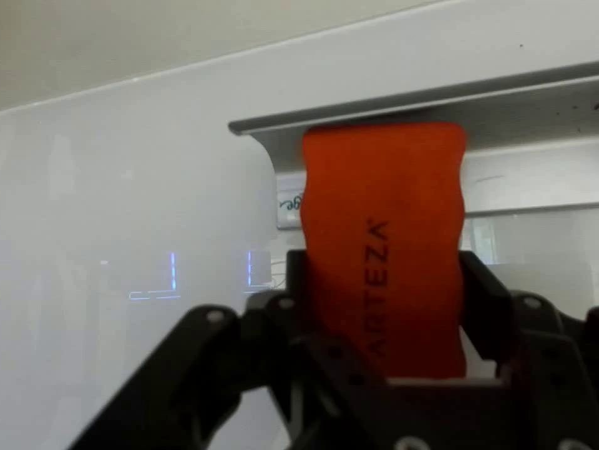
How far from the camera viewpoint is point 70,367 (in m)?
0.249

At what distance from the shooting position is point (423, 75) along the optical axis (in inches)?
7.99

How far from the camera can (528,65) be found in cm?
19.0

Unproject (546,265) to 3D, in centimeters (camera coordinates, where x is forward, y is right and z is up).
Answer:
(18.4, 9.9, -1.6)

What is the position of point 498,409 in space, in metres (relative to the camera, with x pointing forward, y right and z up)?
(0.089, 0.039, -0.036)

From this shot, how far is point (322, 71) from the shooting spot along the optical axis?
0.219 meters

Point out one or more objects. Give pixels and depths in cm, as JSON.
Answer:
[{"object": "eraser", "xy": [384, 187], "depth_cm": 15.0}]

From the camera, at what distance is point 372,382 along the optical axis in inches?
3.43

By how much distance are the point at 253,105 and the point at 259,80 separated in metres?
0.013

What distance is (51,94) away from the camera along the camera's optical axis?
0.272 metres

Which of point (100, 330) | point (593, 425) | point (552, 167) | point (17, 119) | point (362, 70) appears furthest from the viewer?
point (17, 119)

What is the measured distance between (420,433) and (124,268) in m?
0.206

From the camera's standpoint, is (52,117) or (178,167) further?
(52,117)

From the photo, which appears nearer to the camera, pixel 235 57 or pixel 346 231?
pixel 346 231

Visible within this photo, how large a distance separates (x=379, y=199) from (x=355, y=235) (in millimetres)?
14

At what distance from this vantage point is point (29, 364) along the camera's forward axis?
25.7 centimetres

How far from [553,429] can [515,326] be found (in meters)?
0.040

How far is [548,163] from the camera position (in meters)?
0.176
